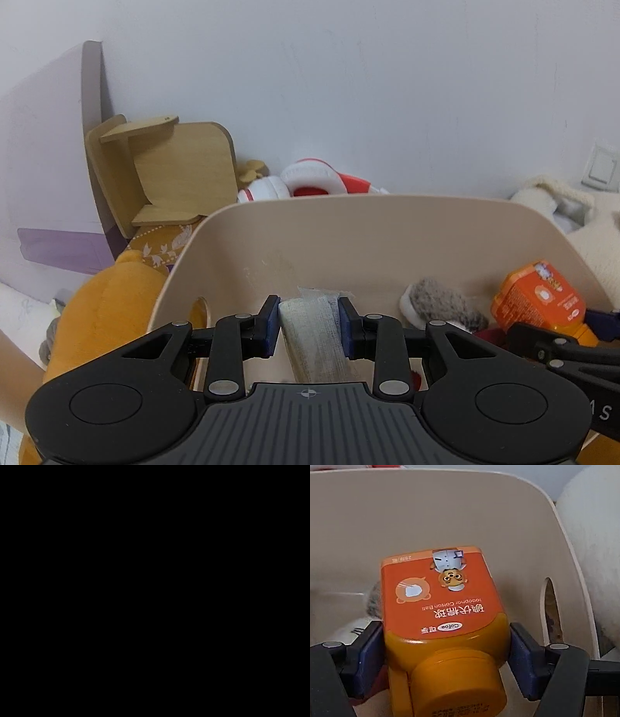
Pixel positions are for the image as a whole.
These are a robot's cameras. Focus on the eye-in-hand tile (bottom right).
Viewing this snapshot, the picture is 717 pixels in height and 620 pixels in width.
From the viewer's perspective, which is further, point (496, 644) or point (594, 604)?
point (594, 604)

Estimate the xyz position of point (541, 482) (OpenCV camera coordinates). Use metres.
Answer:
(0.092, -0.126, 0.400)

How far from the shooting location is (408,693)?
4.79 inches

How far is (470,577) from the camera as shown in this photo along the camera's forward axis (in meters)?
0.141

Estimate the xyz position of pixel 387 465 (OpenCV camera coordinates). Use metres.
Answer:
(-0.088, -0.142, 0.383)

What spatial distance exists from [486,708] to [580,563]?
15.7 centimetres

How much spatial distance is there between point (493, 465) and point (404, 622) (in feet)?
1.032

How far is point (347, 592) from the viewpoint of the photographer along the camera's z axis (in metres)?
0.302

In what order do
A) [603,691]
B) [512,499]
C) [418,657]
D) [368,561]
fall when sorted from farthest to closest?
[368,561] > [512,499] > [418,657] > [603,691]

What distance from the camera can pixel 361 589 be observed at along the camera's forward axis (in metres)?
0.303

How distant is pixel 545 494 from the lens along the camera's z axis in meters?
0.209

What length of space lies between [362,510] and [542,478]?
0.762 feet

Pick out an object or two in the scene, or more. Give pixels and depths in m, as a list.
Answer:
- beige plastic bin (334, 511): 0.252 m
- orange cotton-ball bottle (443, 596): 0.133 m

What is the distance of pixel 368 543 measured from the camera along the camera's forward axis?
271 millimetres

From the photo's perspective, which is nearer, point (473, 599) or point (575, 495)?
point (473, 599)

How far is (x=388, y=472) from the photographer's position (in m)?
0.231

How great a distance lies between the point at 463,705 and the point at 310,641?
0.199m

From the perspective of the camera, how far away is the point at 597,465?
0.302 meters
